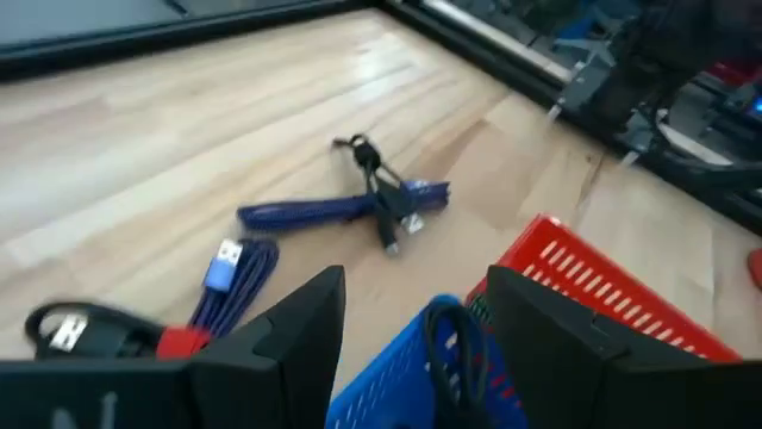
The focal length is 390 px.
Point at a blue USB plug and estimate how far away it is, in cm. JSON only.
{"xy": [218, 280], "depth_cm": 20.7}
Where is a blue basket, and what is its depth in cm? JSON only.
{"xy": [385, 400], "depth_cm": 19.6}
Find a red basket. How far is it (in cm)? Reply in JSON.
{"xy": [549, 255], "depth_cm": 26.3}
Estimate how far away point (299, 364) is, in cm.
6.7
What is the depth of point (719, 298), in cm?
34.8
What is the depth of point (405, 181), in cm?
30.9
